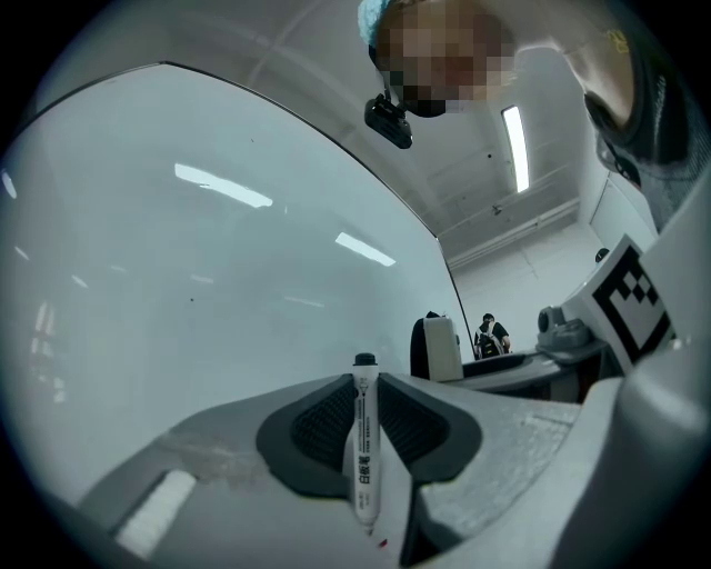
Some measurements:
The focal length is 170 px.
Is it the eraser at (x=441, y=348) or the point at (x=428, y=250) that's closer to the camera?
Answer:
the eraser at (x=441, y=348)
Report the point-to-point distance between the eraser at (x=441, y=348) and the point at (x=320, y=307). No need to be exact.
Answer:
approx. 12 cm
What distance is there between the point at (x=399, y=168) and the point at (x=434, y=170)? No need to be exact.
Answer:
approx. 52 cm
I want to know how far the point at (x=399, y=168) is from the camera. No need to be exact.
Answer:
approx. 202 cm
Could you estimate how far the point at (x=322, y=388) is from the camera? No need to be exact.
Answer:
approx. 8 cm
